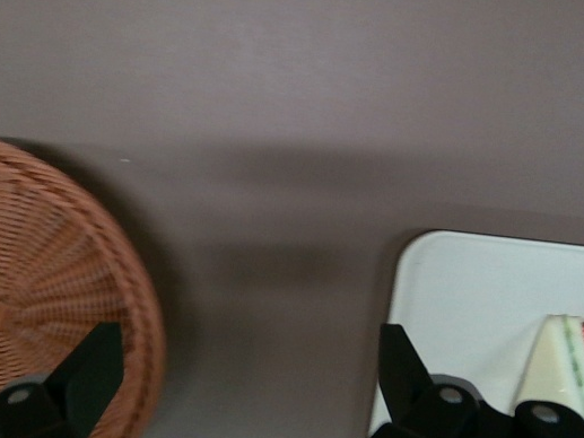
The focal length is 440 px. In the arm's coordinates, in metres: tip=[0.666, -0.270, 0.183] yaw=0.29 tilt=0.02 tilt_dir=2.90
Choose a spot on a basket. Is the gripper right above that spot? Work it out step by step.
Basket: at (1, 286)
Spot straight below the gripper: (274, 219)
Gap right in the picture ≈ -0.220 m
Gap up in the picture ≈ -0.051 m
Picture right, in the arm's axes = (cos(yaw), sin(yaw)) = (cos(0.29), sin(0.29)) = (0.958, 0.286)
Picture up, in the arm's axes = (-sin(yaw), cos(yaw)) = (-0.286, 0.958)
Move = gap right · picture right + gap up · picture up = -0.220 · (0.958, 0.286) + (-0.051) · (-0.286, 0.958) = (-0.196, -0.112) m
New position = tip + move = (0.666, -0.270) + (-0.196, -0.112) = (0.470, -0.382) m
Length of the move = √((-0.196)² + (-0.112)²) = 0.226 m
Lined up (within 0.02 m)? 0.226 ≥ 0.02, so no
